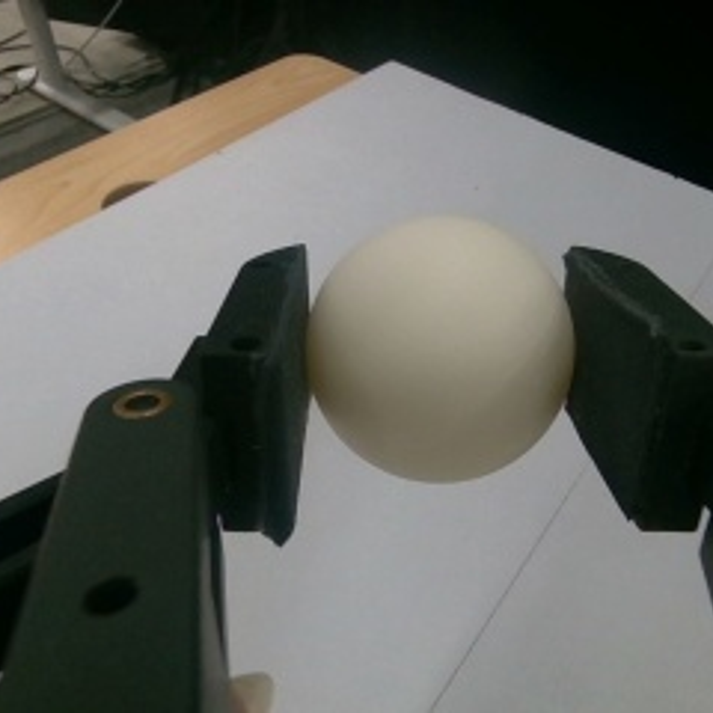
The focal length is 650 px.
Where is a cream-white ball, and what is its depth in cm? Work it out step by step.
Position in the image: (441, 349)
Edges: (310, 350), (571, 350)
Size in the image = 571 − 310 = 261 px
True size ≈ 4.2 cm
Depth = focal length × true size / size in the image = 650 × 4.2 / 261 = 10.5 cm
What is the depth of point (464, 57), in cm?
131.4
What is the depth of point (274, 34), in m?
1.450
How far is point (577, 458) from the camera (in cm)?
28.3
